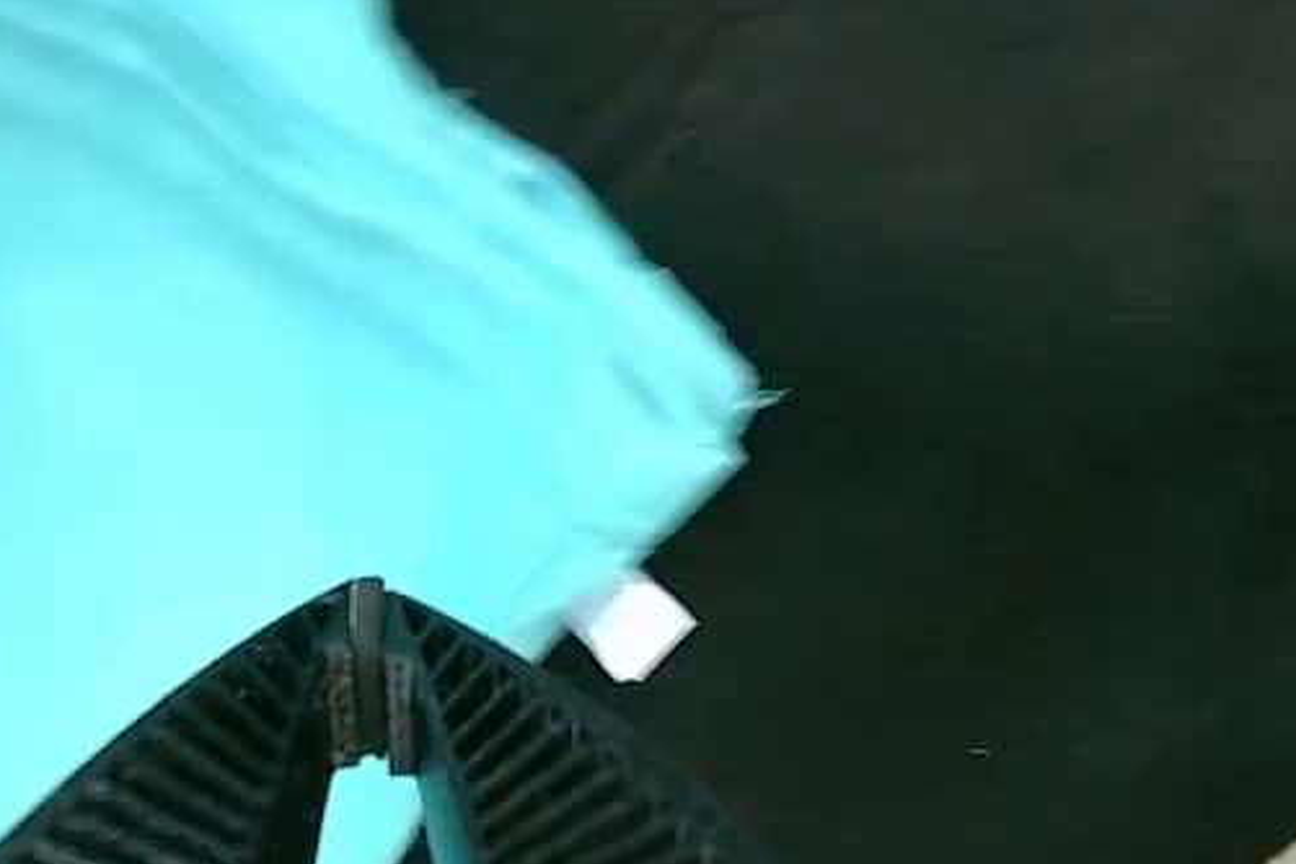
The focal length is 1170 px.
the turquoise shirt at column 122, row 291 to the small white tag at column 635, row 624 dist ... 9.8 centimeters
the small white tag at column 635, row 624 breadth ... 1.7 centimeters
